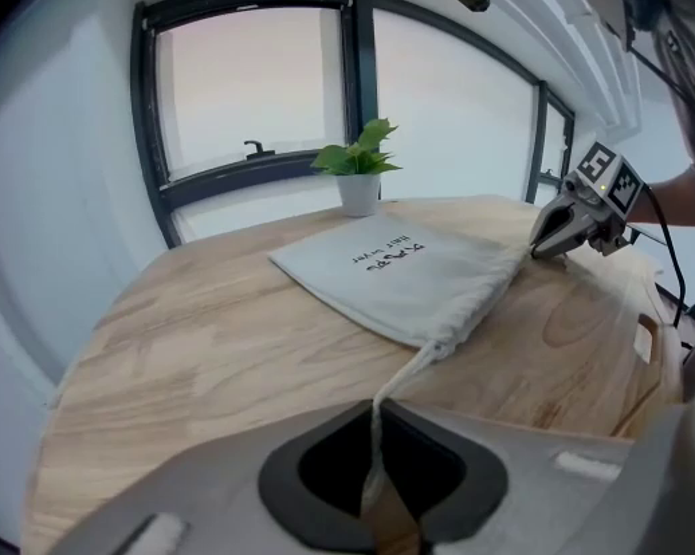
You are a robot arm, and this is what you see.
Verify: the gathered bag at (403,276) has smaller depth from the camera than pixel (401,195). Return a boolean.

true

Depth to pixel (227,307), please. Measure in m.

about 0.201 metres

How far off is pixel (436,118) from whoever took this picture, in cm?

about 90.6 centimetres

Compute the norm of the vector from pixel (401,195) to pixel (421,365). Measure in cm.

about 106.0 centimetres

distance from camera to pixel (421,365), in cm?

about 12.3 centimetres

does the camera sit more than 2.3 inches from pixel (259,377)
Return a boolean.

true

